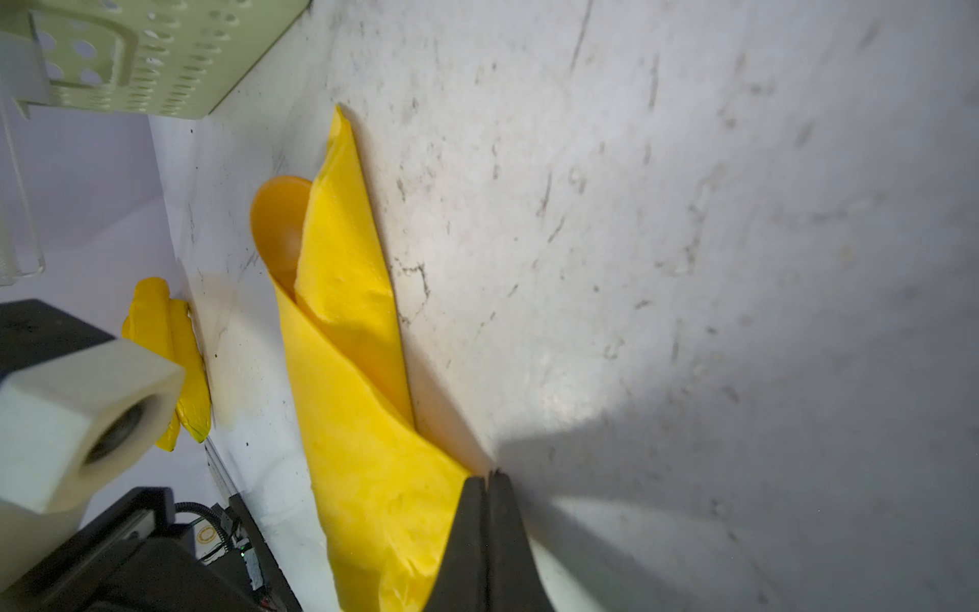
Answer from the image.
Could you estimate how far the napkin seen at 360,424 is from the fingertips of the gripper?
48 mm
